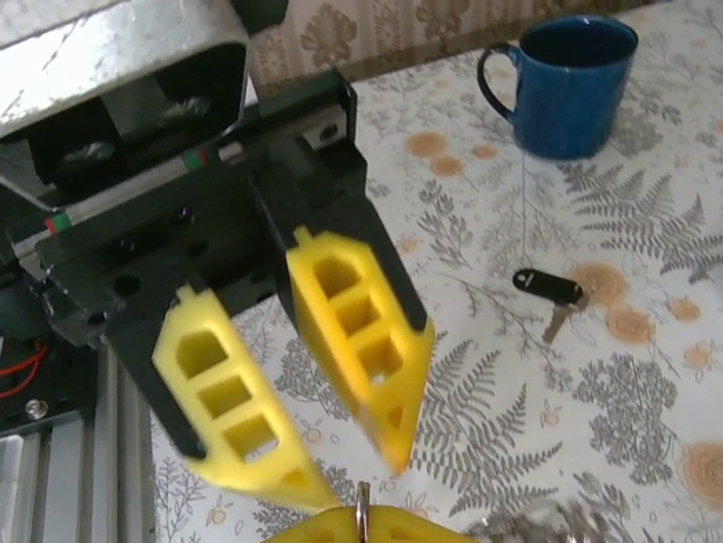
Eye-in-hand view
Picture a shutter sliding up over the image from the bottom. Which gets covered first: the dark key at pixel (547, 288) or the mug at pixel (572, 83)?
the dark key
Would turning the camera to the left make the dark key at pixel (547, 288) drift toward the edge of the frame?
yes
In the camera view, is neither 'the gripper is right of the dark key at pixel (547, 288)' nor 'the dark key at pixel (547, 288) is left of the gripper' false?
no
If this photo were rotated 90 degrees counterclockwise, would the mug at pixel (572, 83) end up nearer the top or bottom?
top
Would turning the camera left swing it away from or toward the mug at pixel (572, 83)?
away from
